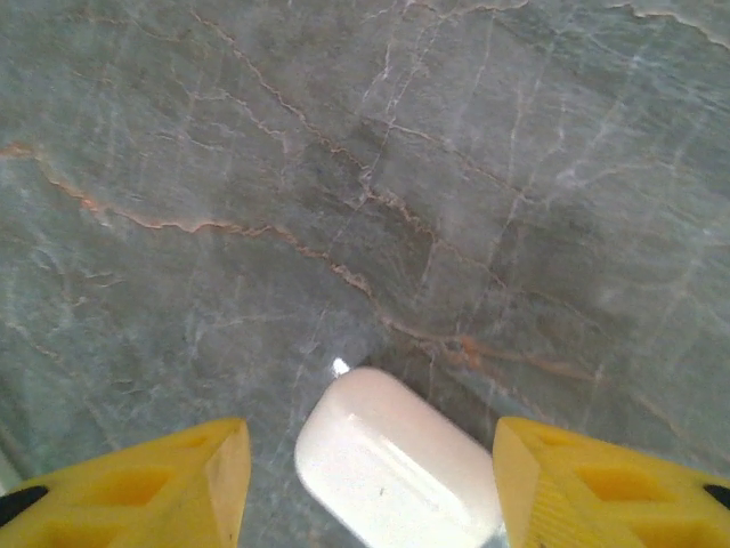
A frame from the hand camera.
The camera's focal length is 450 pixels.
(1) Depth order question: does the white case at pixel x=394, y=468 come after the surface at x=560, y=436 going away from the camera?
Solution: Yes
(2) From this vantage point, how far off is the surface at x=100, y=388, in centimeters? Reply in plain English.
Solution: Relative to the camera, the surface at x=100, y=388 sits at a depth of 18.7 centimeters.
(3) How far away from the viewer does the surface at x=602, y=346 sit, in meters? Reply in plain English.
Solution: Relative to the camera, the surface at x=602, y=346 sits at a depth of 0.119 meters.
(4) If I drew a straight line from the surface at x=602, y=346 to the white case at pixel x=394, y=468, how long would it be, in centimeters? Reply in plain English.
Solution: As the crow flies, the surface at x=602, y=346 to the white case at pixel x=394, y=468 is 6.5 centimeters.
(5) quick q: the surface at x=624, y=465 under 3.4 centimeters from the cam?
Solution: No
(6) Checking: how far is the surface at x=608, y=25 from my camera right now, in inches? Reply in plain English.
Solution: The estimated depth of the surface at x=608, y=25 from the camera is 4.5 inches.
